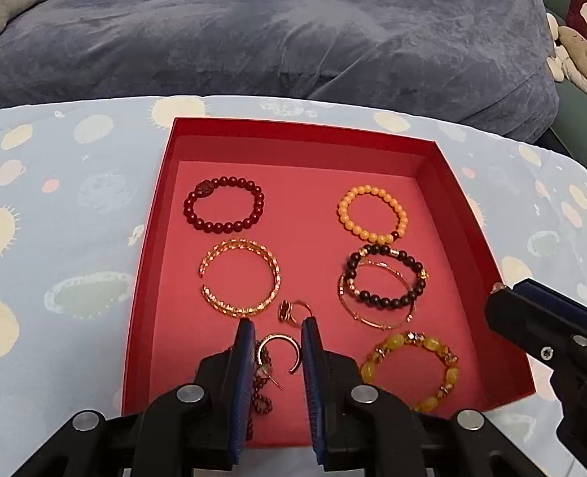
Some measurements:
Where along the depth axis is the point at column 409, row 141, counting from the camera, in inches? 12.1 inches
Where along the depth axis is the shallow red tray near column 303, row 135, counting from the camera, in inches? 11.5 inches
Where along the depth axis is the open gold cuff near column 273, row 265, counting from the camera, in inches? 9.8 inches
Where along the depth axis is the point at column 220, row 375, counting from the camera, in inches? 3.4 inches
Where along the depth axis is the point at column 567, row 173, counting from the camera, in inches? 18.1 inches
